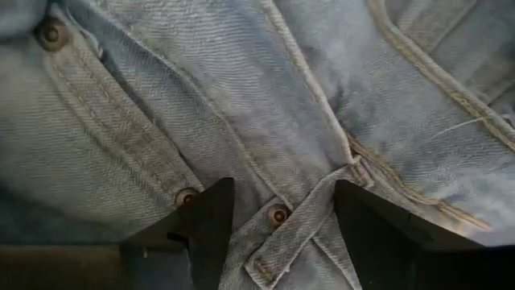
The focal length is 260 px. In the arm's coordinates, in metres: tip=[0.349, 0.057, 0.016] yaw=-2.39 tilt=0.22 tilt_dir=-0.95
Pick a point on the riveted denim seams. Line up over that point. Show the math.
Riveted denim seams: pixel (278, 213)
Spot straight below the gripper: (283, 190)
Gap right in the picture: about -0.003 m
Gap up in the picture: about -0.009 m
Picture right, in the arm's axes = (cos(yaw), sin(yaw)) = (cos(-2.39), sin(-2.39)) = (-0.731, -0.683)
Picture up, in the arm's axes = (-sin(yaw), cos(yaw)) = (0.683, -0.731)
Move = gap right * picture right + gap up * picture up = -0.003 * (-0.731, -0.683) + (-0.009) * (0.683, -0.731) = (-0.004, 0.009) m
New position = tip + move = (0.349, 0.057) + (-0.004, 0.009) = (0.345, 0.066) m
Distance to move = sqrt((-0.004)^2 + 0.009^2) = 0.010 m
Lined up before moving (within 0.02 m)? 0.010 < 0.02, so yes
